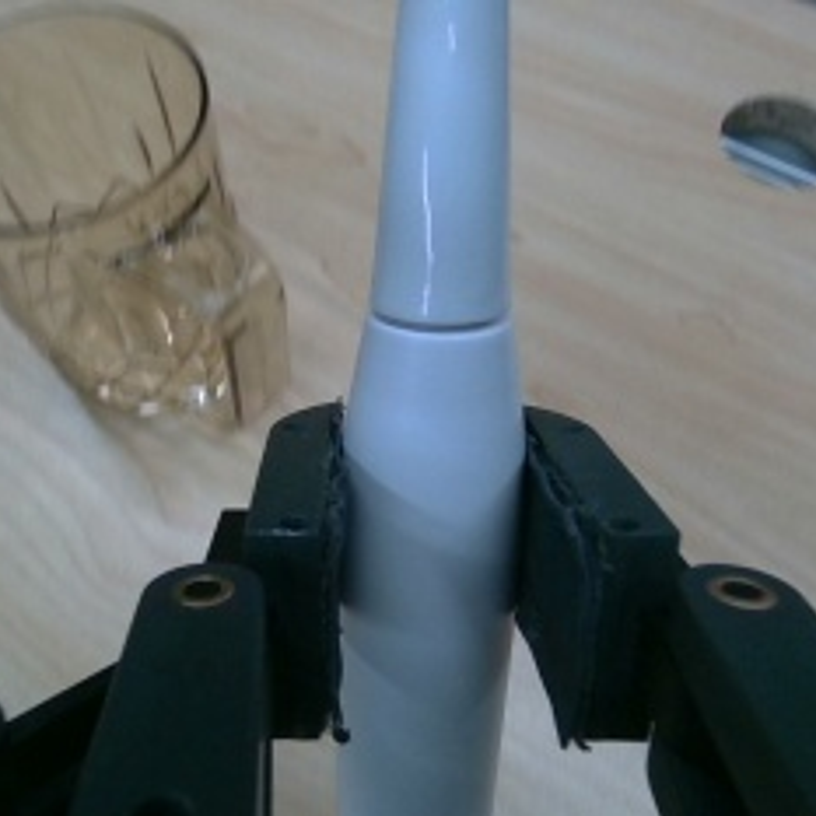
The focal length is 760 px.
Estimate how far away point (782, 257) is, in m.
0.279
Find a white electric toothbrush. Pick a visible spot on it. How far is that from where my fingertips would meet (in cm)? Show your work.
Where the fingertips would meet: at (419, 464), depth ~ 11.2 cm
White electric toothbrush: at (436, 429), depth ~ 8.4 cm
Ahead = object depth - fingertip depth = 8.4 - 11.2 = -2.8 cm
Right of the fingertips ~ 0.0 cm
Down from the fingertips ~ -0.5 cm
Total distance = sqrt(ahead**2 + right**2 + down**2) = sqrt((-2.8)**2 + 0.0**2 + (-0.5)**2) = 2.8 cm
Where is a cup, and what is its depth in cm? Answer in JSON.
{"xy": [54, 131], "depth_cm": 22.5}
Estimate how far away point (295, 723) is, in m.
0.078
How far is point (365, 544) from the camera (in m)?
0.091
